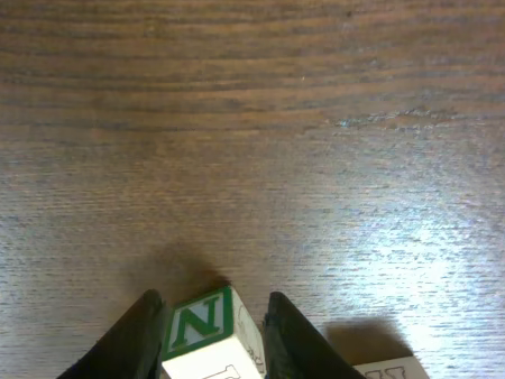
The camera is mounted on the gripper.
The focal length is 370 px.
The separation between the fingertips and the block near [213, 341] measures 1.3 inches.
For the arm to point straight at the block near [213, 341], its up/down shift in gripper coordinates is 1.2 inches down.
